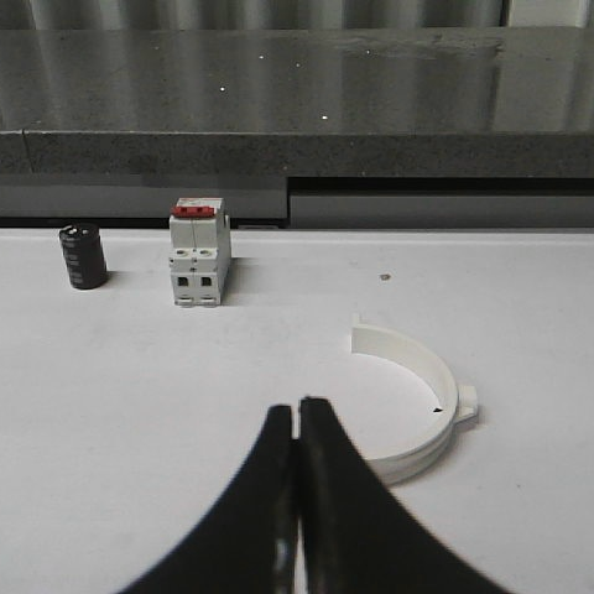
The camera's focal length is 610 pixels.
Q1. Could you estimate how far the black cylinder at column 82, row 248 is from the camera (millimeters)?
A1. The z-distance from the camera to the black cylinder at column 82, row 248 is 475 mm.

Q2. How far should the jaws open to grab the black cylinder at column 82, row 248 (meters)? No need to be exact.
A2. The black cylinder at column 82, row 248 is approximately 0.03 m in width.

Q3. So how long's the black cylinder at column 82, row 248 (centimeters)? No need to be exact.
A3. In the real world, the longest dimension of the black cylinder at column 82, row 248 is about 5 cm.

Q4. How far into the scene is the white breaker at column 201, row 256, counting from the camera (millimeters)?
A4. The z-distance from the camera to the white breaker at column 201, row 256 is 451 mm.

